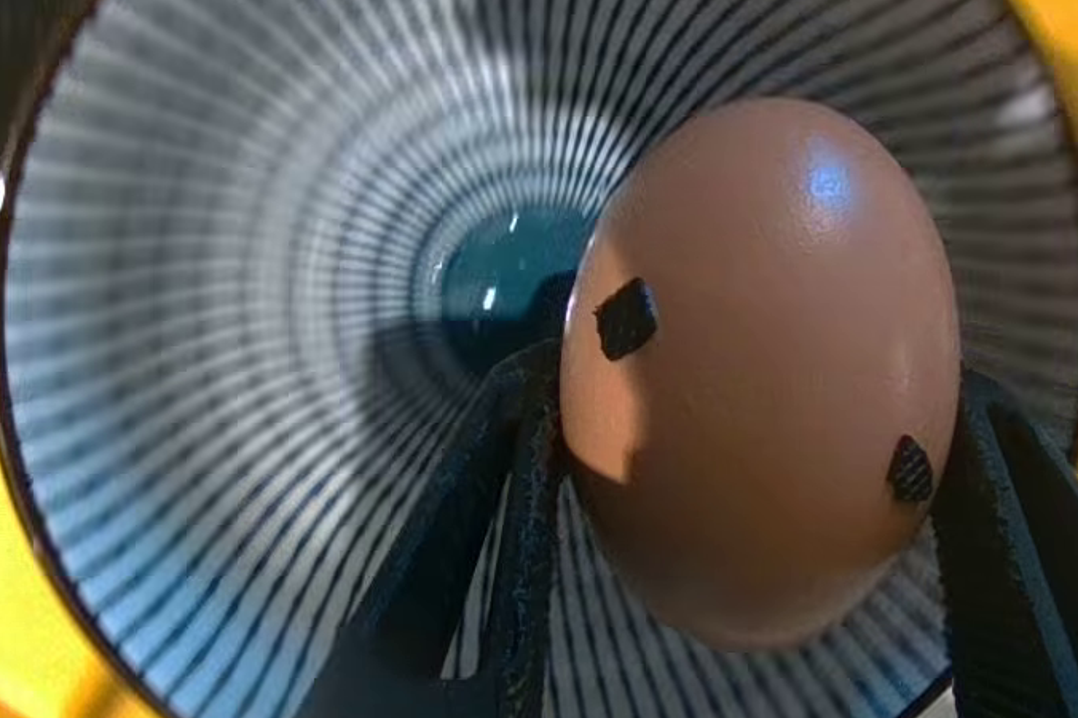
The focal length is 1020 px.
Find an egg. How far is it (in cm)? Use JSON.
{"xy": [763, 305], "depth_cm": 8.9}
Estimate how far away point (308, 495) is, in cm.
12.8
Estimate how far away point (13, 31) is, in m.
0.13
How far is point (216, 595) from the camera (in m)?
0.12
